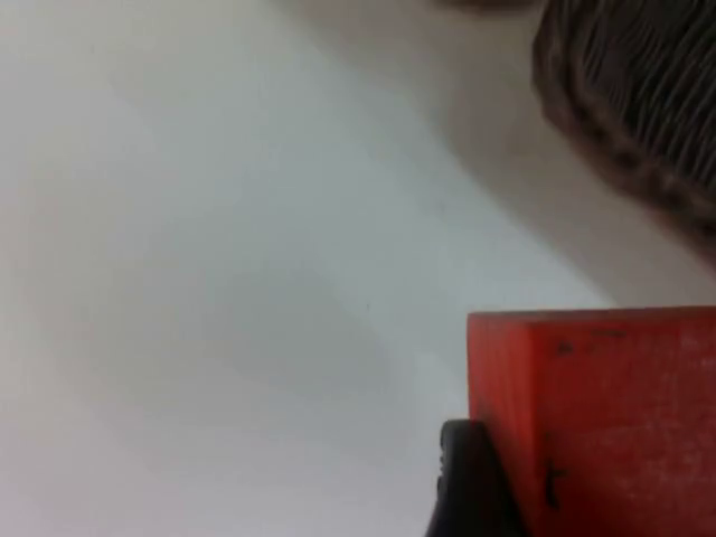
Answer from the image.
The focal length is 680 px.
Report the depth value at the spot at x=78, y=237.
Options: 29.5 centimeters | 14.8 centimeters
Answer: 29.5 centimeters
Along the viewing direction, how far away is the spot at x=115, y=160?
Options: 29.7 centimeters | 14.8 centimeters
Answer: 29.7 centimeters
Does the gap between the lens and the spot at x=226, y=308 exceed 69 centimeters?
Options: Yes | No
Answer: No
